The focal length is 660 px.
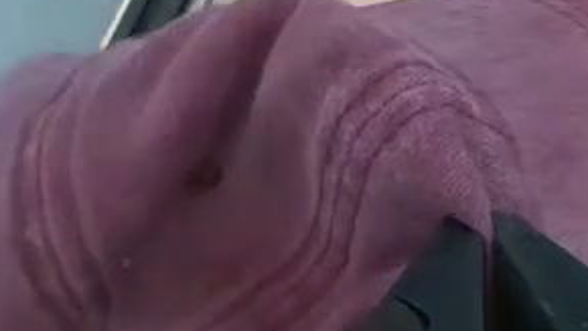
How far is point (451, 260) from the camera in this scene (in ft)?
0.27

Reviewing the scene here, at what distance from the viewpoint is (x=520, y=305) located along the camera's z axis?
7.7cm

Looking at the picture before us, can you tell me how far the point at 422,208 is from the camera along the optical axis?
10.3 cm

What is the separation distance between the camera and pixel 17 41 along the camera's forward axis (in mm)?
1211

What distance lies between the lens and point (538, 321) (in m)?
0.07

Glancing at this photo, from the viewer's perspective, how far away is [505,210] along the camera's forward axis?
110 millimetres

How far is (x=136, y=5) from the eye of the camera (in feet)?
1.05
